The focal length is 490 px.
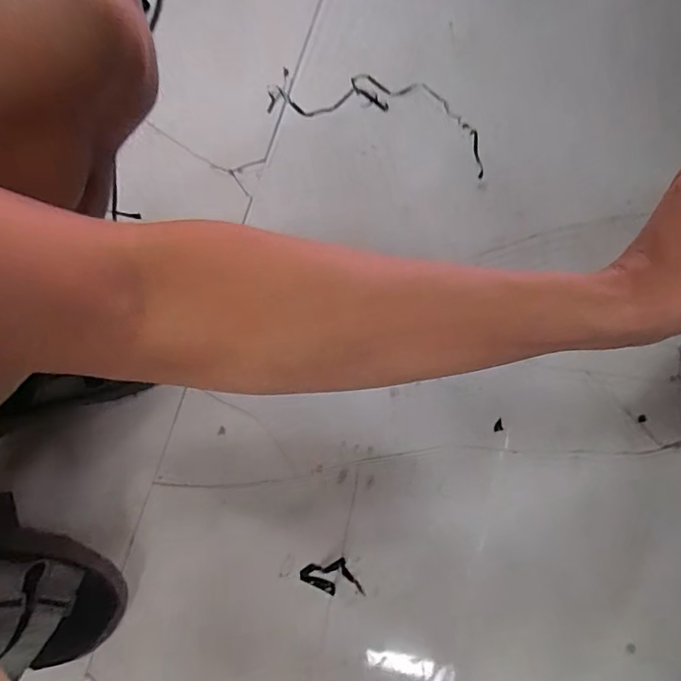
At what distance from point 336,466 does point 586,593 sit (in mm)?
274

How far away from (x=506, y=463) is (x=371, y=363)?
353 millimetres

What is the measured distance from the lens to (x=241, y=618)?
0.52 metres

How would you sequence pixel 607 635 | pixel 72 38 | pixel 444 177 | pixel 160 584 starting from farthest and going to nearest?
pixel 444 177 → pixel 160 584 → pixel 607 635 → pixel 72 38

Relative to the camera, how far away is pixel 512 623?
1.591ft

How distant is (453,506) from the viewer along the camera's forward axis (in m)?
0.52

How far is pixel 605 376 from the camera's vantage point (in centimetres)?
52.1

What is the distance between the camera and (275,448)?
21.57 inches

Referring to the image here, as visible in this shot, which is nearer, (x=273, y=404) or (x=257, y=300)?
(x=257, y=300)

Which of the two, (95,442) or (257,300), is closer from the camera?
(257,300)

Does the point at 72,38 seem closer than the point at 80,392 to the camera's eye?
Yes

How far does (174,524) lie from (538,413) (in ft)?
1.32

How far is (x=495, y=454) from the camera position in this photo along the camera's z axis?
0.52 m

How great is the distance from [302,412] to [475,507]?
0.21 meters

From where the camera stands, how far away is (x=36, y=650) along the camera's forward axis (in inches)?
19.40

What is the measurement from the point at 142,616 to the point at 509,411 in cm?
42.6

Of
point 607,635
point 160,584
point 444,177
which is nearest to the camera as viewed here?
point 607,635

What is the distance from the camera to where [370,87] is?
0.63 metres

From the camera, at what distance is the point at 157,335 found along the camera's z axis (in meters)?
0.22

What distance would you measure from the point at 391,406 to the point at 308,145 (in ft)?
1.15

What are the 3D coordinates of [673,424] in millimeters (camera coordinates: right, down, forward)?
(355, 90, 502)

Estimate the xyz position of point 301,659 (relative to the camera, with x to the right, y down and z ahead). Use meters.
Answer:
(-0.036, 0.305, 0.501)

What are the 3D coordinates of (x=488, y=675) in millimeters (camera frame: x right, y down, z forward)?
(142, 317, 480)
